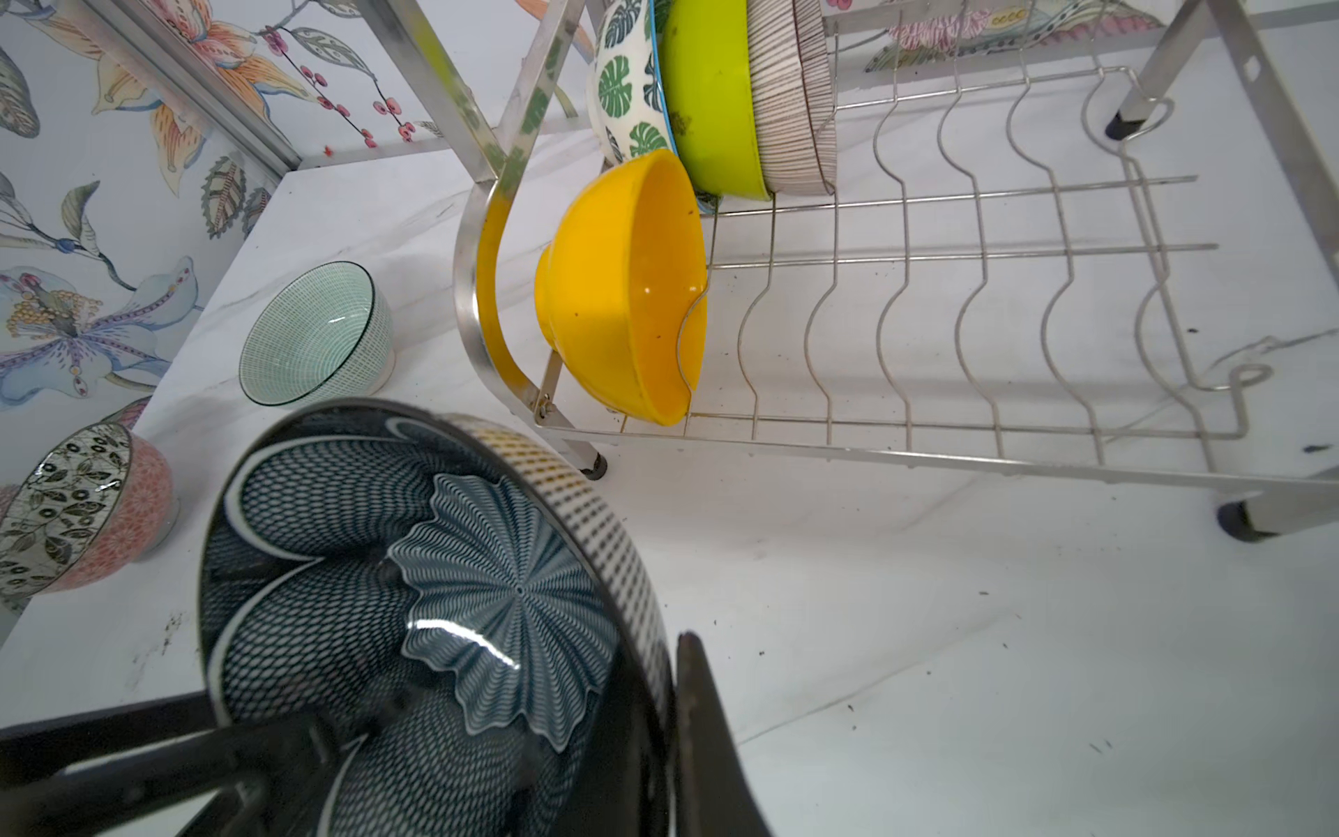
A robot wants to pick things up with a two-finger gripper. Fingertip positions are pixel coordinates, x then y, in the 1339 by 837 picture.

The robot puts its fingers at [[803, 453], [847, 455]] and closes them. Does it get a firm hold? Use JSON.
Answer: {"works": false, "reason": "too_narrow"}

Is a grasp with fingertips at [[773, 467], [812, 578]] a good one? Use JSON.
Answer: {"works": false, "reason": "misses"}

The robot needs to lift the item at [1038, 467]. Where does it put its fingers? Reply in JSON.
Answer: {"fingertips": [[823, 434], [827, 476]]}

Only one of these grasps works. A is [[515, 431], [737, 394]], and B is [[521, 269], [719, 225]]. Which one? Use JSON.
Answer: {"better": "B", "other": "misses"}

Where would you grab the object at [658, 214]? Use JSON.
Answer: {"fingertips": [[530, 249], [713, 262]]}

